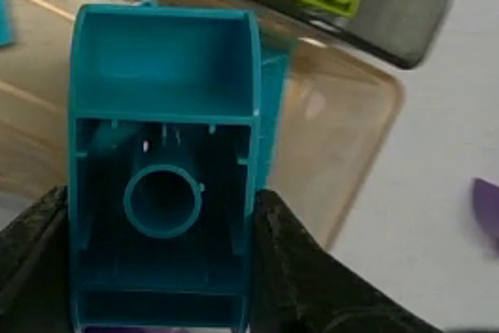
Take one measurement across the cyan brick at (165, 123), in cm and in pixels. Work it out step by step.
Physical size ≈ 6.0 cm
Edges: (160, 326), (168, 8)
Size in pixels = √((168 - 160)² + (326 - 8)²) = 318 px
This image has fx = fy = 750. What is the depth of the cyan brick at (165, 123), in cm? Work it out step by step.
Distance from the camera = focal length · physical size / size in pixels = 750 · 6.0 / 318 = 14.2 cm
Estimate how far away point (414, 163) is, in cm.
29.0
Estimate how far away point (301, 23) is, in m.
0.21
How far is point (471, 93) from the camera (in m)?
0.29
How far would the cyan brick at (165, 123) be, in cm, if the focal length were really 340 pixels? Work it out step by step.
Distance from the camera = focal length · physical size / size in pixels = 340 · 6.0 / 318 = 6.4 cm
